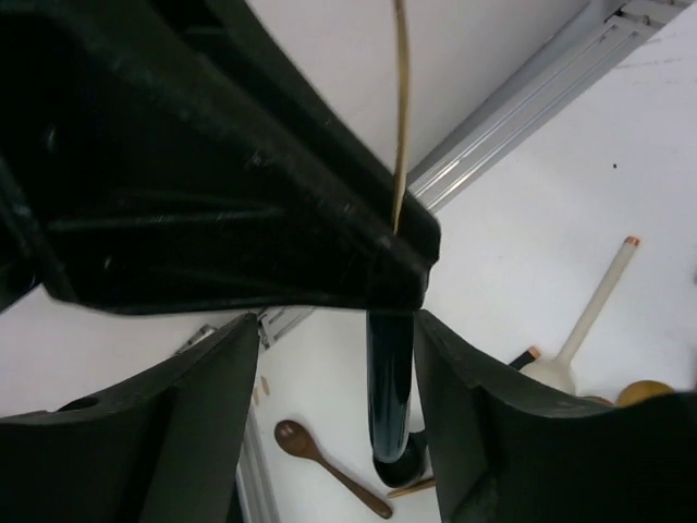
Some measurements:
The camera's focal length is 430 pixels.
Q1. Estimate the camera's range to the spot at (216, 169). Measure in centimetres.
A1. 8.9 cm

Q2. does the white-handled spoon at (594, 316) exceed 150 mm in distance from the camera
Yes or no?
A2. yes

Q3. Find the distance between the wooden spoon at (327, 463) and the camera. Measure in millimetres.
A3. 437 mm

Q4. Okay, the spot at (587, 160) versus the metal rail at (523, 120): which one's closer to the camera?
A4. the spot at (587, 160)

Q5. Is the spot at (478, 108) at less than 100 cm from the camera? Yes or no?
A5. yes

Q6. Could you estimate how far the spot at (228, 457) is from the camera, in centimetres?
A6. 10.8 cm

